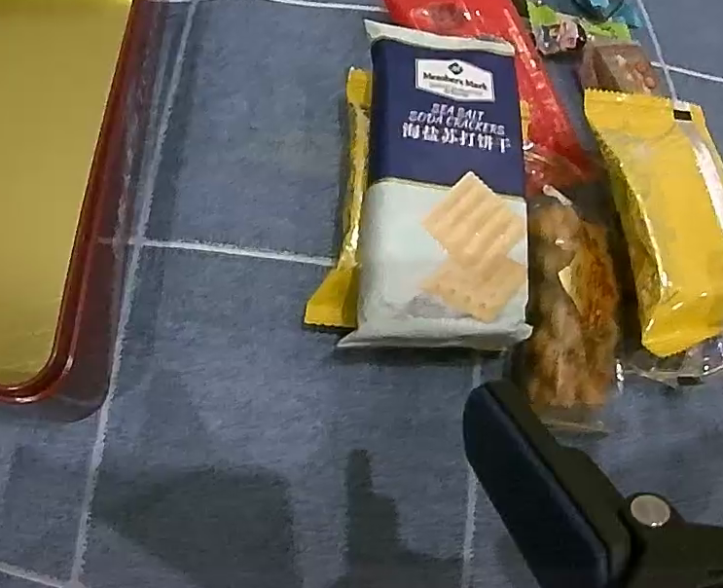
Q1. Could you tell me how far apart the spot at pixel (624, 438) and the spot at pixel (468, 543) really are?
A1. Best guess: 0.072 m.

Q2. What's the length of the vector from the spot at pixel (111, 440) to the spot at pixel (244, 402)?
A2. Roughly 0.046 m.

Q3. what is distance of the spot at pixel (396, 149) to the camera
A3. About 0.192 m from the camera.

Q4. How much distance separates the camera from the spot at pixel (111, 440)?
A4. It's about 0.179 m away.

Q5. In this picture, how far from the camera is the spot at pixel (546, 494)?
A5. The depth is 0.086 m.

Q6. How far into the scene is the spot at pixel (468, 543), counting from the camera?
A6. Approximately 0.189 m.

